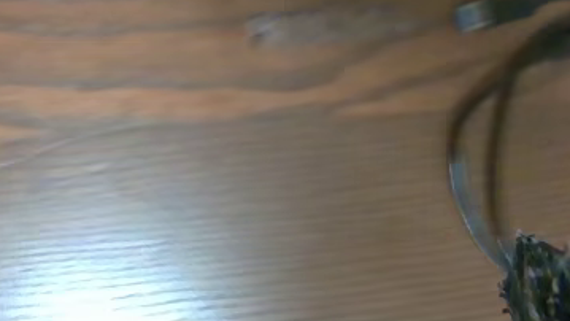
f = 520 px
Q: Distance of the point at <405, 180> from the lens in cm?
A: 27.4 cm.
Q: How far is the point at <358, 118> from me, looking through this camera in cm?
A: 26.6 cm.
Q: Does the point at <537, 83> lie farther from the camera than the point at <67, 48>? Return a boolean.
A: True
